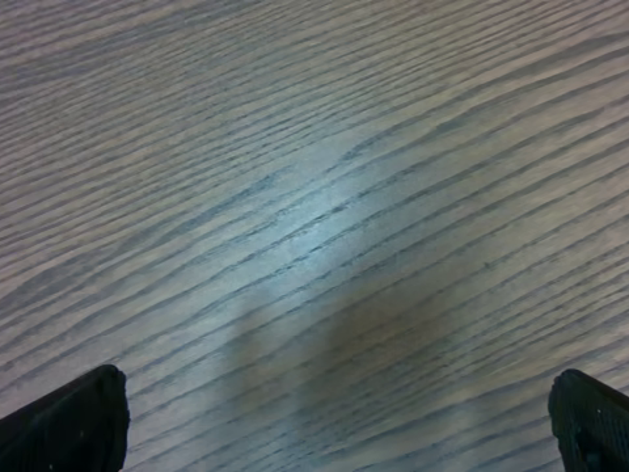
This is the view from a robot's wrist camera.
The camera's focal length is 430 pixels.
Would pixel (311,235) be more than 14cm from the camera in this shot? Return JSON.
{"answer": true}
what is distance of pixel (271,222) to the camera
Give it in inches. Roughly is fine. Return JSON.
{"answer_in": 7}
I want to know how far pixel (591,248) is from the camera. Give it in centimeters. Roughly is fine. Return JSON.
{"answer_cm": 18}
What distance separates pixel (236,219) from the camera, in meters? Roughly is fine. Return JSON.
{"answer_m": 0.19}
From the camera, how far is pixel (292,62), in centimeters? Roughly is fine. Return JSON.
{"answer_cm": 19}
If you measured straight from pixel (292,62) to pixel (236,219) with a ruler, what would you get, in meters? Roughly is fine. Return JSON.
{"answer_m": 0.08}
